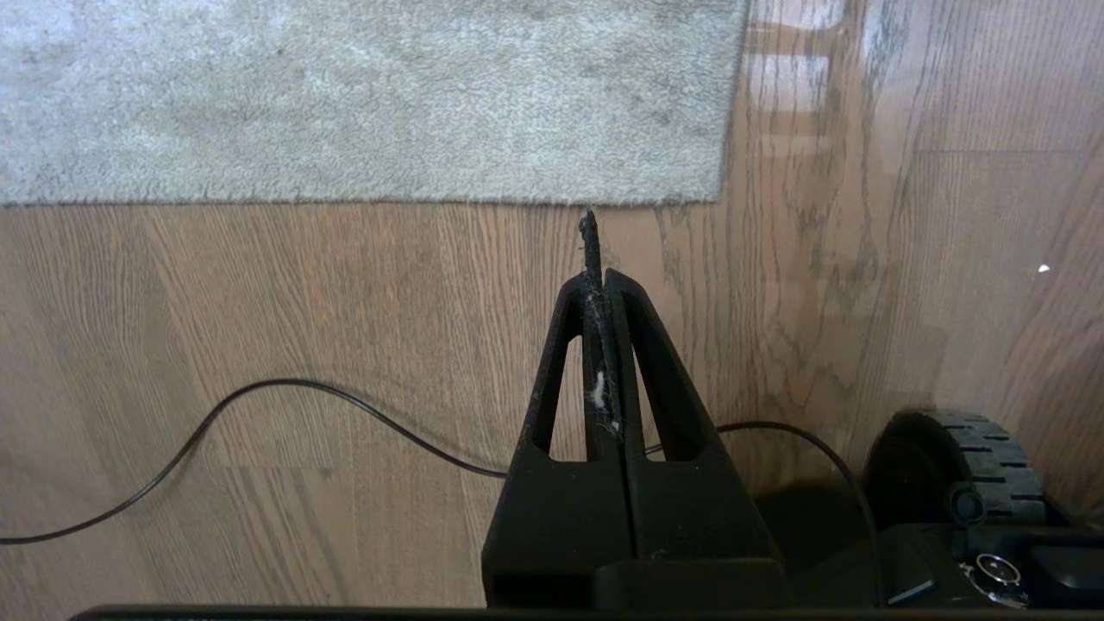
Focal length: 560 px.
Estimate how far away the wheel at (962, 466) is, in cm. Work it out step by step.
Physical span ≈ 13.7 cm
Edges: (865, 469), (1028, 465)
Span in pixels = √((1028 - 865)² + (469 - 465)²) = 163 px
Depth = focal length · physical span / span in pixels = 560 · 13.7 / 163 = 47.1 cm
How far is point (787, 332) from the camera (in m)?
0.501
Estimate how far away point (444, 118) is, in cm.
42.2
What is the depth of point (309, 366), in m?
0.526
